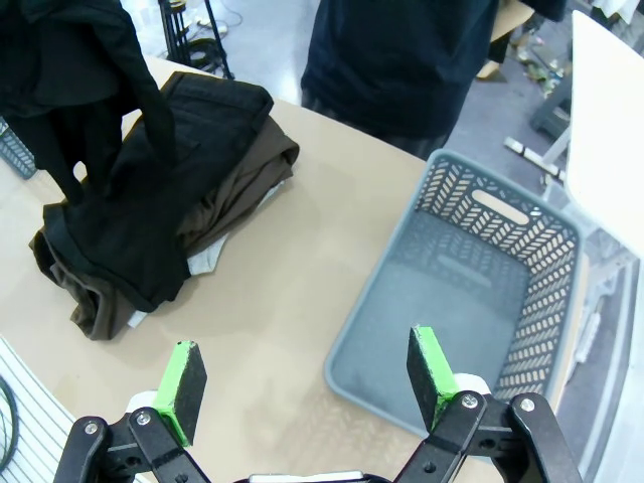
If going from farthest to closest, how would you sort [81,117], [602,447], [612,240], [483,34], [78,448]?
[612,240], [602,447], [483,34], [81,117], [78,448]

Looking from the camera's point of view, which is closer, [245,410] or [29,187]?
[245,410]

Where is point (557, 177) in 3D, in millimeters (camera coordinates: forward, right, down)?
(1694, 1303, -403)

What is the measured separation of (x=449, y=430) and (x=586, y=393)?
1743 millimetres

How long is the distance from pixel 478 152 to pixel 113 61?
1.84 meters

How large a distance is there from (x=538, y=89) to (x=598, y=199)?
206.4cm

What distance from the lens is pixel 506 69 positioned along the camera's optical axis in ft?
6.92

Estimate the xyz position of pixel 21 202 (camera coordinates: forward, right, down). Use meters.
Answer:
(0.496, -0.539, -0.087)

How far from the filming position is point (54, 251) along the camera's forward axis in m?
0.38

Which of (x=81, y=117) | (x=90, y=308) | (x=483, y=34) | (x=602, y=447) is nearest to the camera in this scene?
(x=81, y=117)

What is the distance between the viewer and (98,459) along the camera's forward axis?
0.07m

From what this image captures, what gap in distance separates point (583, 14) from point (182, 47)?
71.62 inches

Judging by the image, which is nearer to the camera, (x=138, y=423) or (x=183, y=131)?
(x=138, y=423)

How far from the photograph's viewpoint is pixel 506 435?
0.279 feet

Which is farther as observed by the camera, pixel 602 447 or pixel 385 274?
pixel 602 447

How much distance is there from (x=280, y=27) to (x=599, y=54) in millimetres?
1917

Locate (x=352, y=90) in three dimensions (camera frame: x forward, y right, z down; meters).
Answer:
(0.658, 0.061, -0.309)

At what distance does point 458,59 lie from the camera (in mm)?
534

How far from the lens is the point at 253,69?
6.210 feet

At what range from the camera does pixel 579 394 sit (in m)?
1.24

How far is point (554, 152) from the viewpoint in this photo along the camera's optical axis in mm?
1607

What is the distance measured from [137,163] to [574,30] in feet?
4.58

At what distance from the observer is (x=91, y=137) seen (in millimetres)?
291
